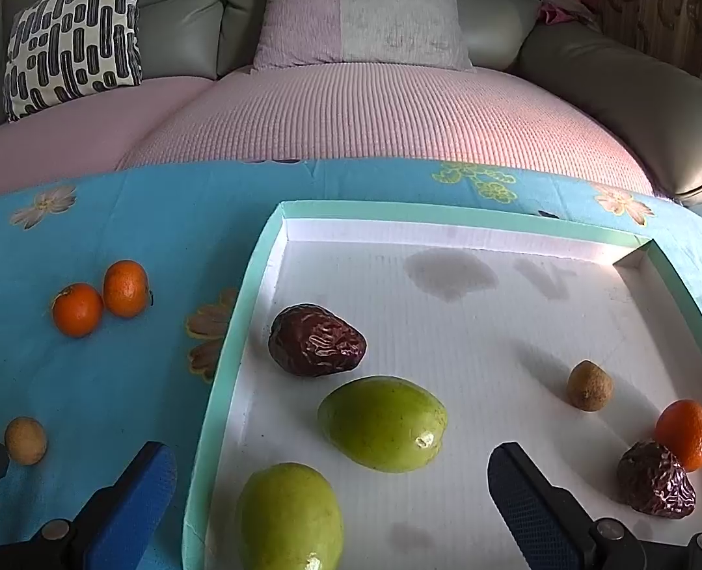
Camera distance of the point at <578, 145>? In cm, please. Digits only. 44.8
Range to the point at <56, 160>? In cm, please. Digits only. 44.6
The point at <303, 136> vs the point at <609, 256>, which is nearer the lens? point at <609, 256>
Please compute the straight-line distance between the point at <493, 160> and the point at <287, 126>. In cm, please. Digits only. 23.6
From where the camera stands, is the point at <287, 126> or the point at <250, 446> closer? point at <250, 446>
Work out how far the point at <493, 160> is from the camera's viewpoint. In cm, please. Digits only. 41.3
